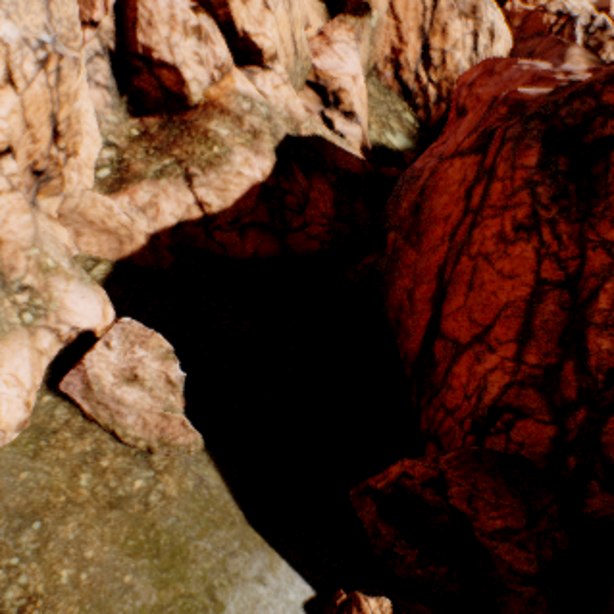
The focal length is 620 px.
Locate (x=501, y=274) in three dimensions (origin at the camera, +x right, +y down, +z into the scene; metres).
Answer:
(4.95, -0.82, 15.25)

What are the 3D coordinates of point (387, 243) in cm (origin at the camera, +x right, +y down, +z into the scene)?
(299, -228, 2218)

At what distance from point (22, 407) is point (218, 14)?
1669 cm

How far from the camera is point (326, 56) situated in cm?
3189

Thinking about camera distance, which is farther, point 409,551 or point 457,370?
point 457,370

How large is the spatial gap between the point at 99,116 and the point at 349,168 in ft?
33.5

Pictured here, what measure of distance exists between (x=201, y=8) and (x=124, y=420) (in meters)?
16.3

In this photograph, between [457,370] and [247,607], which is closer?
[247,607]

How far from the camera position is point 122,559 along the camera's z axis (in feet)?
38.1

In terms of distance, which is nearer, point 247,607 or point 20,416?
point 247,607

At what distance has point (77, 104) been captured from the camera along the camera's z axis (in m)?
16.6

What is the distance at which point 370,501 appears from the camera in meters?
14.2

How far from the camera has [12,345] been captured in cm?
1384

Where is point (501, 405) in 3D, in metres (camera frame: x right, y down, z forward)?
(4.71, 2.37, 14.46)

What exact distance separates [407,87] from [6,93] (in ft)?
90.0

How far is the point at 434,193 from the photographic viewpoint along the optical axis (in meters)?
19.8

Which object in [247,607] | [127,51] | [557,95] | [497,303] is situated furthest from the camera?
[127,51]

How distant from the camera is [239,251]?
21.4 metres

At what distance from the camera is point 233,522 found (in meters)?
13.0

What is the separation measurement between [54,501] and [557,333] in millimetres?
11193

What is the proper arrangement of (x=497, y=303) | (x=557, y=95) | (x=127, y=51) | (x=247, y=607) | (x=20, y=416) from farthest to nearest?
(x=127, y=51)
(x=557, y=95)
(x=497, y=303)
(x=20, y=416)
(x=247, y=607)

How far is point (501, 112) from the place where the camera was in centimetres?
1852

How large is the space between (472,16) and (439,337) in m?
28.2
